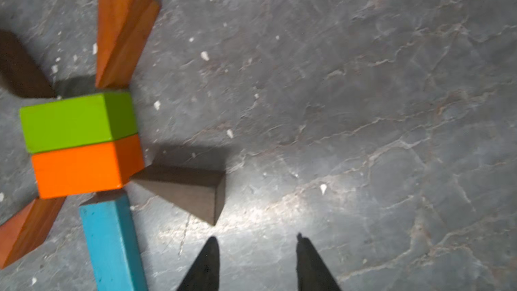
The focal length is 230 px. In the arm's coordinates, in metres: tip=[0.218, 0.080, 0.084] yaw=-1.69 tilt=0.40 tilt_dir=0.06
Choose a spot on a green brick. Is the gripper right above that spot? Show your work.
Green brick: at (88, 120)
Going straight down, the gripper lands at: (270, 182)
Offset right in the image ≈ -0.115 m
Offset up in the image ≈ 0.045 m
Image right, in the arm's axes = (cos(yaw), sin(yaw)) = (cos(-1.69), sin(-1.69)) = (-0.119, -0.993)
Image up, in the arm's axes = (-sin(yaw), cos(yaw)) = (0.993, -0.119)
Move = offset right * image right + offset up * image up = -0.115 * (-0.119, -0.993) + 0.045 * (0.993, -0.119) = (0.058, 0.109) m
Target = tip + move = (0.218, 0.080) + (0.058, 0.109) = (0.276, 0.189) m
Distance to move = sqrt(0.058^2 + 0.109^2) = 0.123 m
Lined up (within 0.02 m)? 0.123 >= 0.02, so no
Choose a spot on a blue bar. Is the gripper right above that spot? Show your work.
Blue bar: at (108, 227)
Going straight down, the gripper lands at: (270, 182)
Offset right in the image ≈ -0.118 m
Offset up in the image ≈ -0.031 m
Image right, in the arm's axes = (cos(yaw), sin(yaw)) = (cos(-1.69), sin(-1.69)) = (-0.119, -0.993)
Image up, in the arm's axes = (-sin(yaw), cos(yaw)) = (0.993, -0.119)
Move = offset right * image right + offset up * image up = -0.118 * (-0.119, -0.993) + (-0.031) * (0.993, -0.119) = (-0.017, 0.121) m
Target = tip + move = (0.218, 0.080) + (-0.017, 0.121) = (0.201, 0.201) m
Distance to move = sqrt((-0.017)^2 + 0.121^2) = 0.122 m
Lined up (within 0.02 m)? 0.122 >= 0.02, so no
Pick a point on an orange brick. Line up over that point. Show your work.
Orange brick: at (92, 168)
Going straight down, the gripper lands at: (270, 182)
Offset right in the image ≈ -0.115 m
Offset up in the image ≈ 0.015 m
Image right, in the arm's axes = (cos(yaw), sin(yaw)) = (cos(-1.69), sin(-1.69)) = (-0.119, -0.993)
Image up, in the arm's axes = (-sin(yaw), cos(yaw)) = (0.993, -0.119)
Move = offset right * image right + offset up * image up = -0.115 * (-0.119, -0.993) + 0.015 * (0.993, -0.119) = (0.029, 0.112) m
Target = tip + move = (0.218, 0.080) + (0.029, 0.112) = (0.247, 0.192) m
Distance to move = sqrt(0.029^2 + 0.112^2) = 0.116 m
Already lined up (within 0.02 m)? 0.116 >= 0.02, so no
